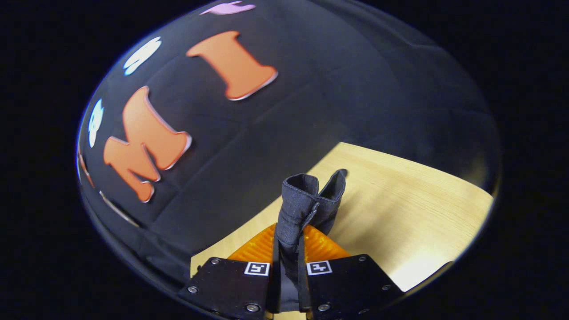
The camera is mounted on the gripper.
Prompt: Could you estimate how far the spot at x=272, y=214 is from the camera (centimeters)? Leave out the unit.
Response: 51.7

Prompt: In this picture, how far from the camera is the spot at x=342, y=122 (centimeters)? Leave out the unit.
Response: 56.3

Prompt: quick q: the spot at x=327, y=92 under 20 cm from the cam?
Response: No.

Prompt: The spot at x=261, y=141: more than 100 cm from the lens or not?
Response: No.

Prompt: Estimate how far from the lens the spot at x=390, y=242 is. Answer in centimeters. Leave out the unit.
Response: 18.0

